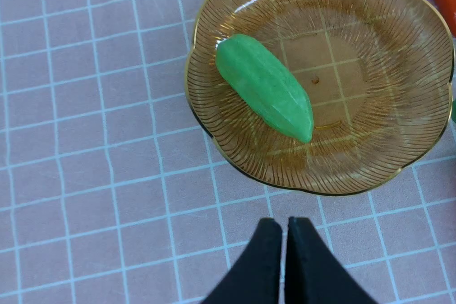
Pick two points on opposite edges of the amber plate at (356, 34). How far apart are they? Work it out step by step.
Actual size ≈ 24.3 cm
Opposite edges: (185, 87), (450, 87)
Size in pixels = 450 - 185 = 265 px
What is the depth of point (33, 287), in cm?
37.0
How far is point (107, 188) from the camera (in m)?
0.389
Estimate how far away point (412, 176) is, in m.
0.388
